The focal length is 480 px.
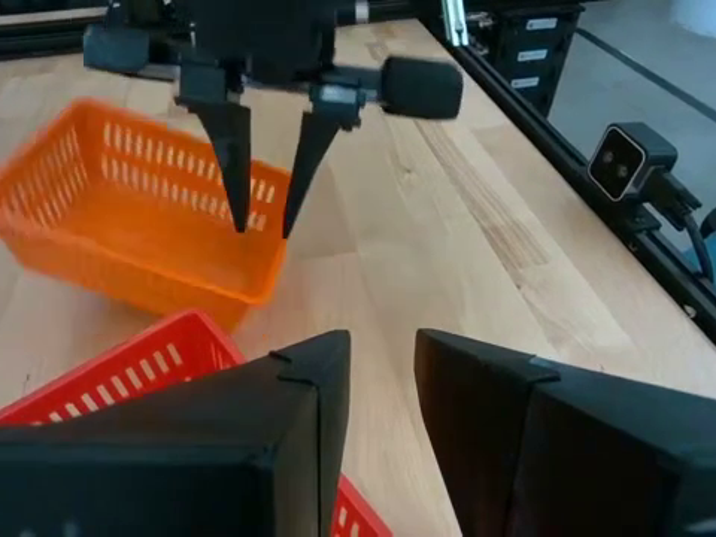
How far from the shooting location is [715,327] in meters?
0.302

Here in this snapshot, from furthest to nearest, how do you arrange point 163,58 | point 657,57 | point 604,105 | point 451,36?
point 657,57
point 604,105
point 451,36
point 163,58

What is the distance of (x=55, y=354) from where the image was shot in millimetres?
280

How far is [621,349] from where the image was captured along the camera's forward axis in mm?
291

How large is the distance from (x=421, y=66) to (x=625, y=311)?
7.95 inches

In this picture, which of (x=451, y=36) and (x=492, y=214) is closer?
(x=492, y=214)

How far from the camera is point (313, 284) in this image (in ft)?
1.067

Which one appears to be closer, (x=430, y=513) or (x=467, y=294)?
(x=430, y=513)

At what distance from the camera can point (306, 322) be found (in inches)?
11.86

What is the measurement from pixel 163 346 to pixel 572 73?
290.9cm

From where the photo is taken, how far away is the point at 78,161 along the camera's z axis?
0.317m

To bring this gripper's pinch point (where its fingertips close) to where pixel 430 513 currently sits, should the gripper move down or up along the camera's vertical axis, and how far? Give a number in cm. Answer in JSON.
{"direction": "down", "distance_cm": 9.2}

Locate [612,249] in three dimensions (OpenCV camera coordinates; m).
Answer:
(0.184, -0.013, 0.357)

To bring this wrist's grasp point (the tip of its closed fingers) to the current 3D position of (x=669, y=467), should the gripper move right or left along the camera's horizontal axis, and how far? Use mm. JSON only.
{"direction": "right", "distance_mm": 22}

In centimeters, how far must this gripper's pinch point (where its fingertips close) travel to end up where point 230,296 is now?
16.4

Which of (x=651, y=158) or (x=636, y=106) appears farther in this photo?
(x=636, y=106)

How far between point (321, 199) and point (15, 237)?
215 mm

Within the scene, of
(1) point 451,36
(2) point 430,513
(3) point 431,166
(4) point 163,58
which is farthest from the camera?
(1) point 451,36

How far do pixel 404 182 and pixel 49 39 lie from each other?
1.731ft

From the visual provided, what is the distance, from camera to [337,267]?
1.108 ft

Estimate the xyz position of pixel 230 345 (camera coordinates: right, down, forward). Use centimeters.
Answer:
(-5.9, 3.5, 22.0)

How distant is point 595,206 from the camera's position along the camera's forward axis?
391 mm

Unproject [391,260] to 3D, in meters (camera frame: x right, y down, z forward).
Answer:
(0.023, -0.006, 0.344)

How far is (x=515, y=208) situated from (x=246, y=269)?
0.709ft

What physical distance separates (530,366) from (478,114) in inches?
18.88

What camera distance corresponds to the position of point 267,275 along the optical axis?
29.3 centimetres

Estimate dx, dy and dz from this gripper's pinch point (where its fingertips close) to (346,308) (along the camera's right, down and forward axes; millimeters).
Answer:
(-13, 5, 201)
